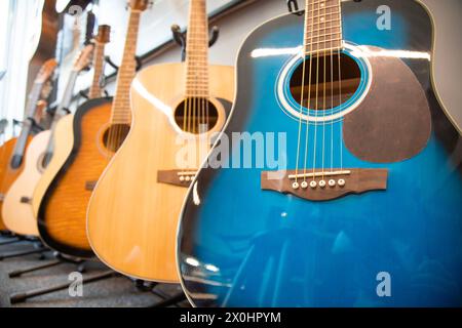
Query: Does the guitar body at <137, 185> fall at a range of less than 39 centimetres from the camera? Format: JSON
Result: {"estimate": false}
